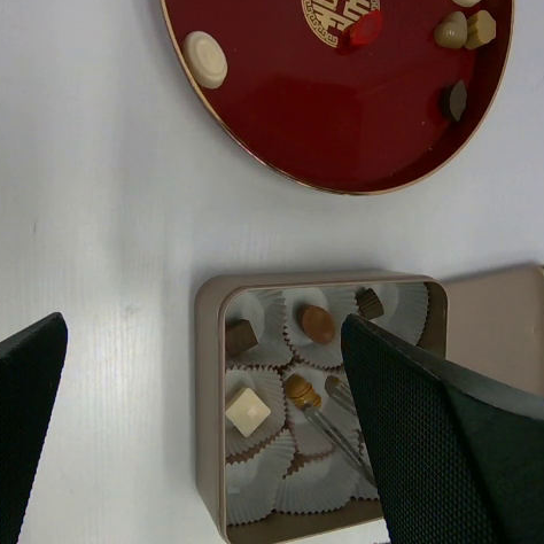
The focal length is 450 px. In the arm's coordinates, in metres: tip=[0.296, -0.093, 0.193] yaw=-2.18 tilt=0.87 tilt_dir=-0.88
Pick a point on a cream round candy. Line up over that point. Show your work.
Cream round candy: at (206, 59)
Going straight down, the gripper lands at: (129, 285)
Error right in the image ≈ 0.049 m
Error up in the image ≈ 0.155 m
Image right, in the arm's axes = (cos(yaw), sin(yaw)) = (cos(-2.18), sin(-2.18)) = (-0.572, -0.820)
Image up, in the arm's axes = (-sin(yaw), cos(yaw)) = (0.820, -0.572)
Move = error right × image right + error up × image up = 0.049 × (-0.572, -0.820) + 0.155 × (0.820, -0.572) = (0.099, -0.129) m
Target = tip + move = (0.296, -0.093) + (0.099, -0.129) = (0.395, -0.222) m
Length of the move = √(0.099² + (-0.129)²) = 0.163 m
Lined up before moving (within 0.02 m)? 0.163 ≥ 0.02, so no
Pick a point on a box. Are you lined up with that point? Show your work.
Box: at (504, 315)
Going straight down, the gripper lands at: (129, 285)
Error right in the image ≈ 0.355 m
Error up in the image ≈ -0.037 m
Image right, in the arm's axes = (cos(yaw), sin(yaw)) = (cos(-2.18), sin(-2.18)) = (-0.572, -0.820)
Image up, in the arm's axes = (-sin(yaw), cos(yaw)) = (0.820, -0.572)
Move = error right × image right + error up × image up = 0.355 × (-0.572, -0.820) + (-0.037) × (0.820, -0.572) = (-0.233, -0.270) m
Target = tip + move = (0.296, -0.093) + (-0.233, -0.270) = (0.063, -0.363) m
Length of the move = √((-0.233)² + (-0.270)²) = 0.357 m
Lined up (within 0.02 m)? 0.357 ≥ 0.02, so no
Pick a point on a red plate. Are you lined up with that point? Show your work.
Red plate: at (346, 119)
Going straight down, the gripper lands at: (129, 285)
Error right in the image ≈ 0.168 m
Error up in the image ≈ 0.127 m
Image right, in the arm's axes = (cos(yaw), sin(yaw)) = (cos(-2.18), sin(-2.18)) = (-0.572, -0.820)
Image up, in the arm's axes = (-sin(yaw), cos(yaw)) = (0.820, -0.572)
Move = error right × image right + error up × image up = 0.168 × (-0.572, -0.820) + 0.127 × (0.820, -0.572) = (0.008, -0.210) m
Target = tip + move = (0.296, -0.093) + (0.008, -0.210) = (0.304, -0.303) m
Length of the move = √(0.008² + (-0.210)²) = 0.210 m
Lined up (within 0.02 m)? 0.210 ≥ 0.02, so no
